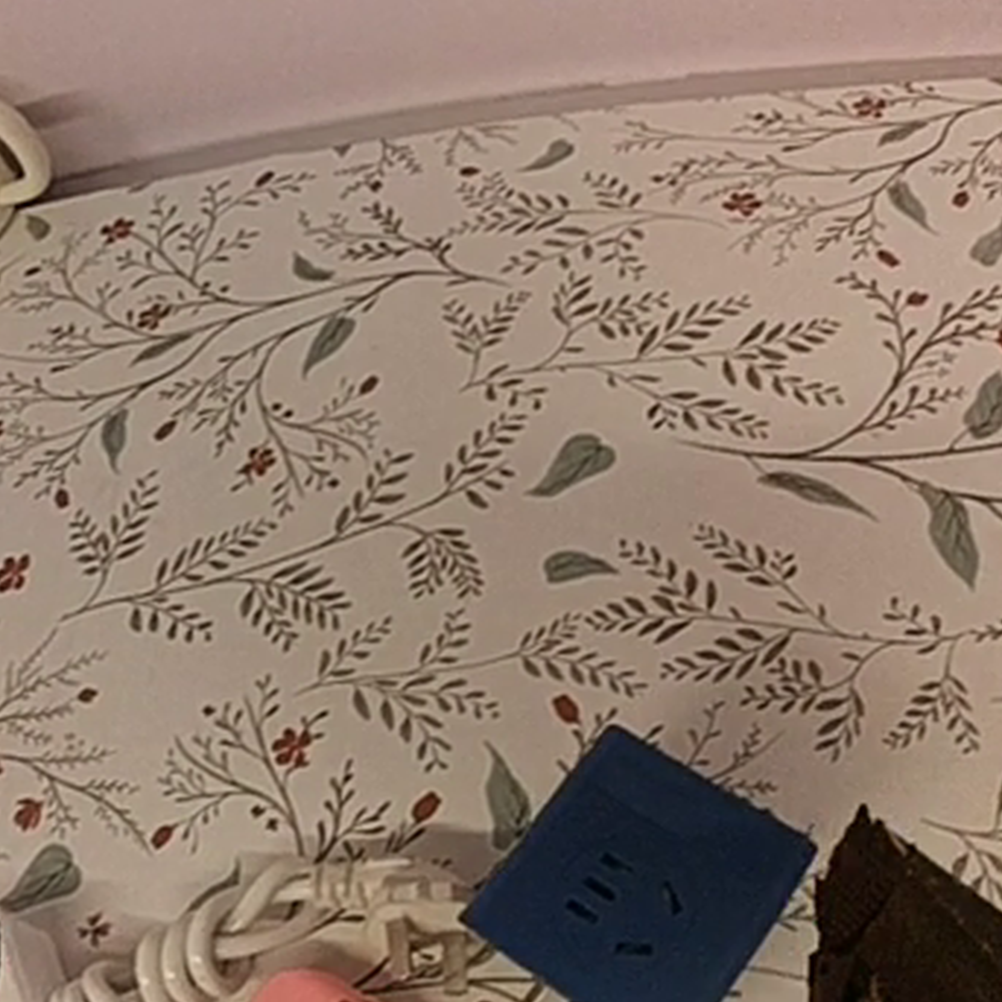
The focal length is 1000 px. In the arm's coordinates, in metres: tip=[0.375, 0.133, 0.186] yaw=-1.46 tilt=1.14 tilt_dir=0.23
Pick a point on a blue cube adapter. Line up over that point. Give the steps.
Blue cube adapter: pixel (647, 880)
Going straight down, the gripper lands at: (553, 993)
Error right in the picture ≈ 0.022 m
Error up in the picture ≈ 0.023 m
Picture right, in the arm's axes = (cos(yaw), sin(yaw)) = (cos(-1.46), sin(-1.46)) = (0.111, -0.994)
Picture up, in the arm's axes = (-sin(yaw), cos(yaw)) = (0.994, 0.111)
Move = error right × picture right + error up × picture up = 0.022 × (0.111, -0.994) + 0.023 × (0.994, 0.111) = (0.025, -0.019) m
Goal = tip + move = (0.375, 0.133) + (0.025, -0.019) = (0.400, 0.114) m
Length of the move = √(0.025² + (-0.019)²) = 0.031 m
Lined up before moving (within 0.02 m)? 0.031 ≥ 0.02, so no
